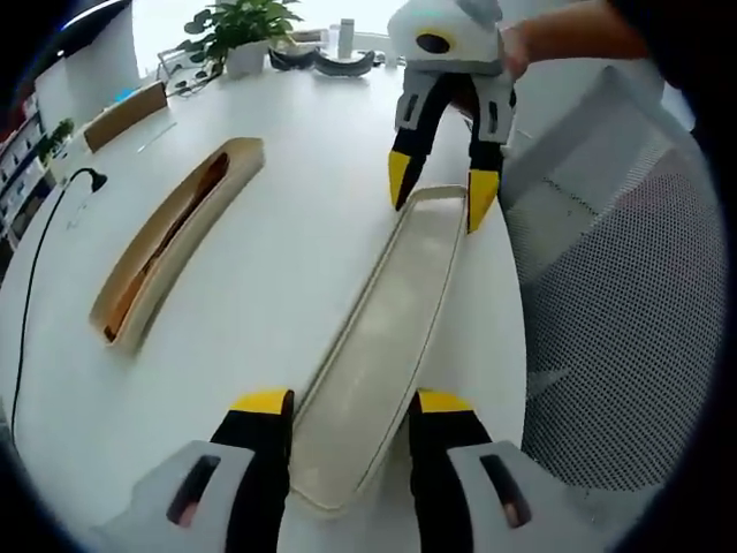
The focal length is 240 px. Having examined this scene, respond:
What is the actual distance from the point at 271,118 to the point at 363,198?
0.24m

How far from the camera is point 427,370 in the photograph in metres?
0.13

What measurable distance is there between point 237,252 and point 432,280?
0.447 feet

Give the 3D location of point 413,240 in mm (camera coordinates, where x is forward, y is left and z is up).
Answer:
(173, -39, 28)

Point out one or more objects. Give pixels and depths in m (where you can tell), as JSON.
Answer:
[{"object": "long empty beige tray", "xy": [380, 346], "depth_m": 0.122}, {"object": "black cable", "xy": [33, 265]}, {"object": "potted plant", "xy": [242, 35]}]

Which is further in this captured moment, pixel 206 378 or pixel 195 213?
pixel 195 213

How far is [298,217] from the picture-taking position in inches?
7.26

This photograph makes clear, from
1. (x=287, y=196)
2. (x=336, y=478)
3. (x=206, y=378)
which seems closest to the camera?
(x=336, y=478)

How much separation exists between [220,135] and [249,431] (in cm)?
36.6

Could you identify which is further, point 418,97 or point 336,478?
point 418,97

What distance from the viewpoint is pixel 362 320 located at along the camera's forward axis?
0.14 metres

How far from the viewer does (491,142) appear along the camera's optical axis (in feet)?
0.43

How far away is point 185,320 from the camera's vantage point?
5.09 inches

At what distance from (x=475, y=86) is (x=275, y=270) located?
0.662 feet

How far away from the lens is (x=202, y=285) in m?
0.14

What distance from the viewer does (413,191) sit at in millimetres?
201

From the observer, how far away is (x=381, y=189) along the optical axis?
21.3cm

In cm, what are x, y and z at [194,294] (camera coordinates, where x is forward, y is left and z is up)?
(14.0, 11.5, -1.1)
